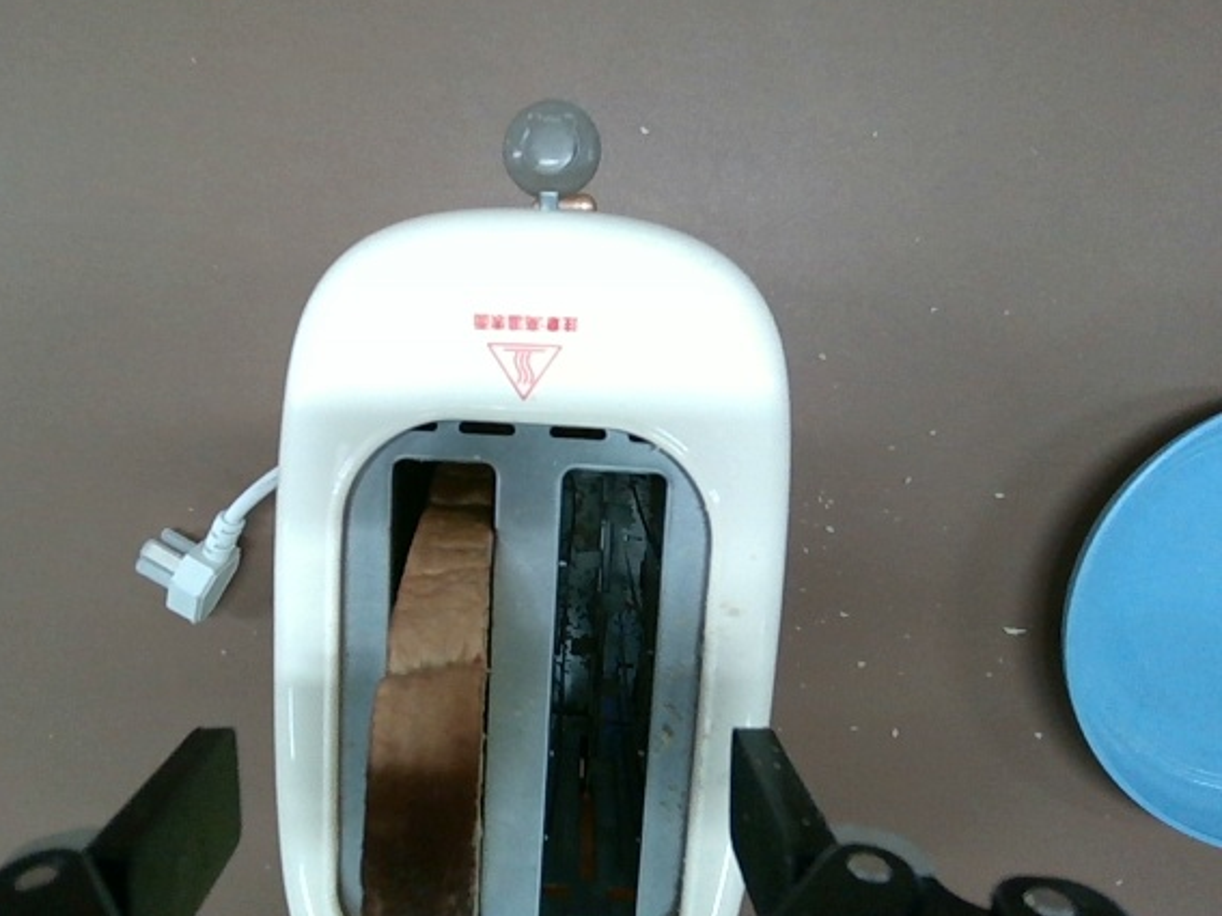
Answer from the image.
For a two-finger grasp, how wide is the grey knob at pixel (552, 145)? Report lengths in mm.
24
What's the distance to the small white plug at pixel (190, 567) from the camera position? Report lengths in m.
0.348
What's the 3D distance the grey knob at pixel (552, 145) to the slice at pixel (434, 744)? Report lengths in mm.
139
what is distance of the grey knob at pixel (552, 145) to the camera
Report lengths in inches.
8.0
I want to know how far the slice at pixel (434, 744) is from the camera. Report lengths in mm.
140
